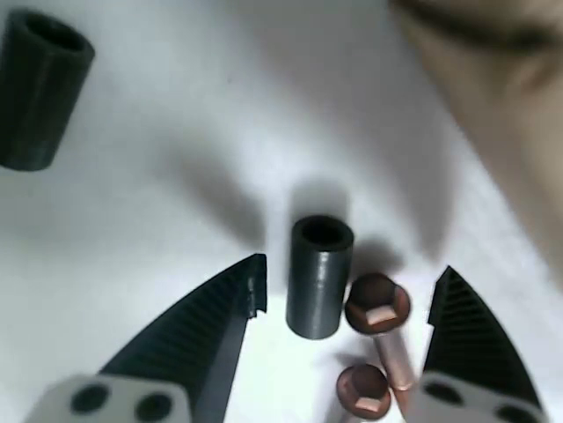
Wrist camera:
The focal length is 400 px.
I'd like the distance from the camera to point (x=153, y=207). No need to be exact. 4 inches
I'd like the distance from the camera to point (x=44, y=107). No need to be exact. 3 inches
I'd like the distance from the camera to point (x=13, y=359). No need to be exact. 6 inches
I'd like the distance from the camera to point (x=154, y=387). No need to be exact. 3 inches
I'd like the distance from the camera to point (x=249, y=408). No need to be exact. 6 inches
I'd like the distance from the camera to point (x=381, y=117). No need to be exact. 4 inches
